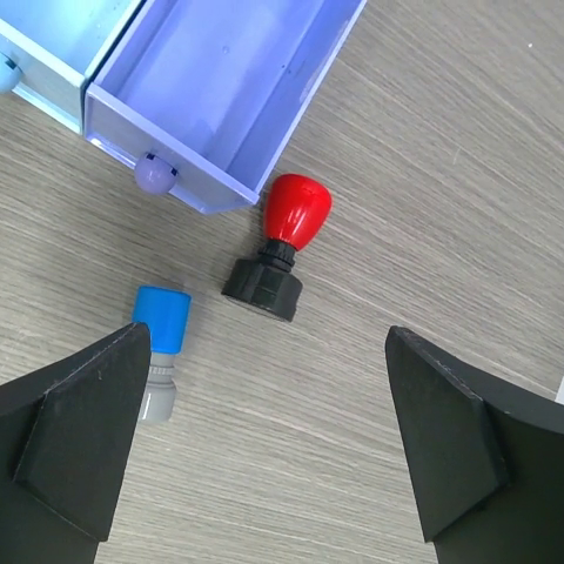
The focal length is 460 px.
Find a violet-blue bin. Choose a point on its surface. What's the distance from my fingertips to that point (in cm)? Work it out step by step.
Where the fingertips would meet: at (265, 337), depth ≈ 14.9 cm
Violet-blue bin: at (203, 91), depth ≈ 25.0 cm
Forward = object depth - fingertip depth = 25.0 - 14.9 = 10.1 cm
Right of the fingertips ≈ -3.6 cm
Down from the fingertips ≈ -12.2 cm
Total distance = √(forward² + right² + down²) = √(10.1² + (-3.6)² + (-12.2)²) = 16.2 cm
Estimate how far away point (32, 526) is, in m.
0.08
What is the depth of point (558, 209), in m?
0.36
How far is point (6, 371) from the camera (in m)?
0.22
